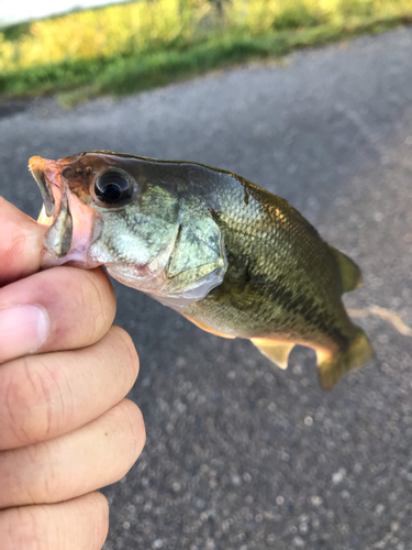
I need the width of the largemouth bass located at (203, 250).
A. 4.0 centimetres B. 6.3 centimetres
A
